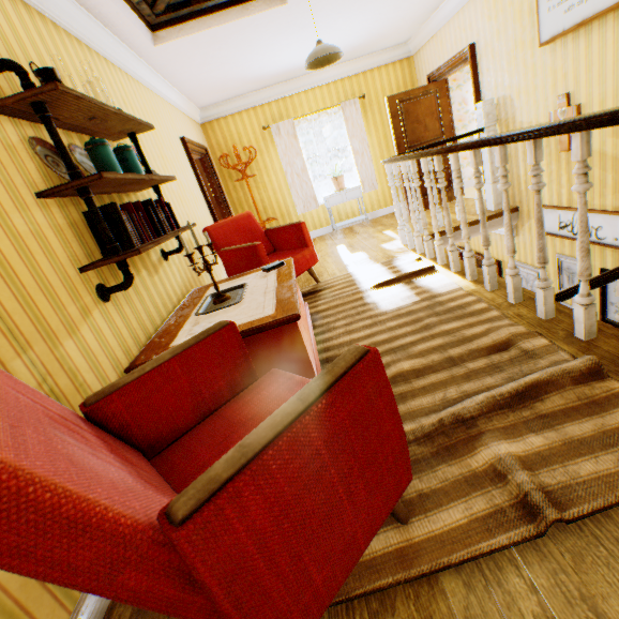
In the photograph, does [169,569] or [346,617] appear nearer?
[169,569]

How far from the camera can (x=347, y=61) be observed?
686 cm

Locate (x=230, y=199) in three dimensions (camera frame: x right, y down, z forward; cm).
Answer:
(-175, -247, 773)

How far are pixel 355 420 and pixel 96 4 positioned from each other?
13.2 feet

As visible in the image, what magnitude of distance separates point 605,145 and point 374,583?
4.60 meters

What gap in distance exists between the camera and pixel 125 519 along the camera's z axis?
67cm

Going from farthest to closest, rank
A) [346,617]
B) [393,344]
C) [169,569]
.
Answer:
1. [393,344]
2. [346,617]
3. [169,569]

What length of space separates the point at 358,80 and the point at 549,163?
4.51 m

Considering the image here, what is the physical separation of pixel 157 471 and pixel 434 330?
6.81 feet

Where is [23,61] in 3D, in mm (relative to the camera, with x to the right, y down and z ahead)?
(-1730, -1503, 2119)

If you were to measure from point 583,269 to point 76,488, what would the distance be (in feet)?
7.88

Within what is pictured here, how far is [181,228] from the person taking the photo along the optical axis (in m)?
2.91

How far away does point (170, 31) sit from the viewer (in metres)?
3.89

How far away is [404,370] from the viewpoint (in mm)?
2263

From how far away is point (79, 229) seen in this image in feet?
7.04

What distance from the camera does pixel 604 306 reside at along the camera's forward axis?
4167 millimetres

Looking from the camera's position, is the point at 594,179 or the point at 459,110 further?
the point at 459,110

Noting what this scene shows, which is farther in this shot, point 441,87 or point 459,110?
point 459,110

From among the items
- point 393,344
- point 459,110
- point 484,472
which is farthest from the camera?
point 459,110

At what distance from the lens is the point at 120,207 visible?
7.53 feet

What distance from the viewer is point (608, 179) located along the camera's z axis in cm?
359

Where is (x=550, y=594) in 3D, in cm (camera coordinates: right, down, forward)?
(76, 89, 106)

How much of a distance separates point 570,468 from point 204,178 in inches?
273
